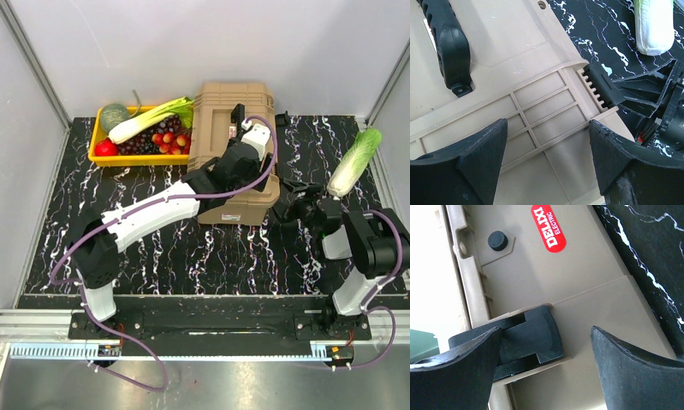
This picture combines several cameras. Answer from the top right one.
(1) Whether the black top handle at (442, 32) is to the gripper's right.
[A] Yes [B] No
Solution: B
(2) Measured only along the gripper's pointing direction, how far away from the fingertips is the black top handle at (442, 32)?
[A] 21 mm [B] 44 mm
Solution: B
